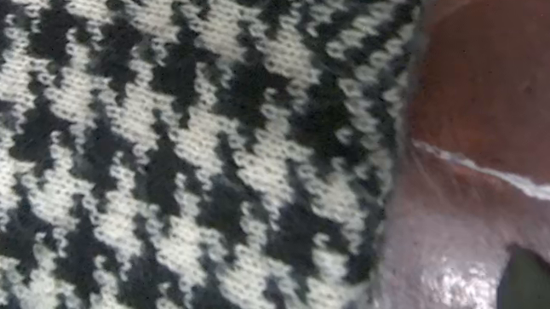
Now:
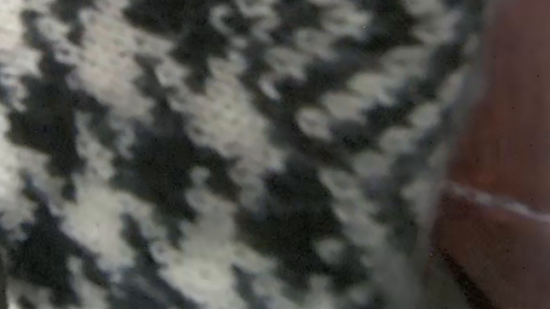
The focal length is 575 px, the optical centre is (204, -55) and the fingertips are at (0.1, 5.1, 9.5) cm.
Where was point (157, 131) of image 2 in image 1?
[246, 65]
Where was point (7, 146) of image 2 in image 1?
[148, 92]
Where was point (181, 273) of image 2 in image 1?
[253, 172]
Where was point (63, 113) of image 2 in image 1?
[189, 64]
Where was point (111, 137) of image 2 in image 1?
[217, 75]
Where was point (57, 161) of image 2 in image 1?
[180, 99]
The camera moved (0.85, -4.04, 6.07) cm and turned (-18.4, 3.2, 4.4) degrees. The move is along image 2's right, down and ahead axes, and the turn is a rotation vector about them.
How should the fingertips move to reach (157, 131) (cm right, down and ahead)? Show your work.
In image 1: (246, 65)
Lens distortion: small
Without the rotation = (246, 65) rotated by (18.4, -3.2, -4.4) degrees = (215, -124)
Disparity in y = -124 − 131 = -255 px
Pixels from centre = -124 − (-55) = -69 px
Depth = (focal length × move down − pixels from centre × move ahead) ÷ disparity = (575 × (-4.04) − (-69) × 6.07) ÷ (-255) = (-2323 − (-418.83)) ÷ (-255) = -1904.17 ÷ (-255) = 7.5 cm
Right of the camera = (x − centre x) × depth ÷ focal length = (157 − 204) × 7.5 ÷ 575 = -0.6 cm
Down from the camera = (y − centre y) × depth ÷ focal length = (131 − (-55)) × 7.5 ÷ 575 = 2.4 cm
Offset = (right, down, depth) − fingertips = (-0.6, 2.4, 7.5) − (0.1, 5.1, 9.5) = (-0.7, -2.7, -2.0) cm
Between the fingers? no
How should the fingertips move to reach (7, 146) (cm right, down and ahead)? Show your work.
In image 1: (148, 92)
Lens distortion: small
Without the rotation = (148, 92) rotated by (18.4, -3.2, -4.4) degrees = (121, -90)
Disparity in y = -90 − 146 = -236 px
Pixels from centre = -90 − (-55) = -35 px
Depth = (focal length × move down − pixels from centre × move ahead) ÷ disparity = (575 × (-4.04) − (-35) × 6.07) ÷ (-236) = (-2323 − (-212.45)) ÷ (-236) = -2110.55 ÷ (-236) = 8.9 cm
Right of the camera ≈ -3.1 cm
Down from the camera ≈ 2.9 cm
Offset = (right, down, depth) − fingertips = (-3.1, 2.9, 8.9) − (0.1, 5.1, 9.5) = (-3.2, -2.2, -0.6) cm
Between the fingers? no
